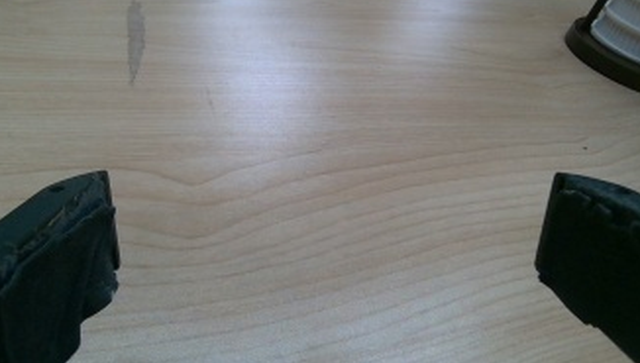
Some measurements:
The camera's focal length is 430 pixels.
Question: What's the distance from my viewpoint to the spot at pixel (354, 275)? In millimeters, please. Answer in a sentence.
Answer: I'd say 149 millimetres.

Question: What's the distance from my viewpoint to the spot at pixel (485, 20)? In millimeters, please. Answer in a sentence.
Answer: I'd say 349 millimetres.

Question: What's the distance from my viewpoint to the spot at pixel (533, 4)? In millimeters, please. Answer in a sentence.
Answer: I'd say 403 millimetres.

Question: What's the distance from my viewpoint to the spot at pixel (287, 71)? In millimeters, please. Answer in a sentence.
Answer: I'd say 231 millimetres.

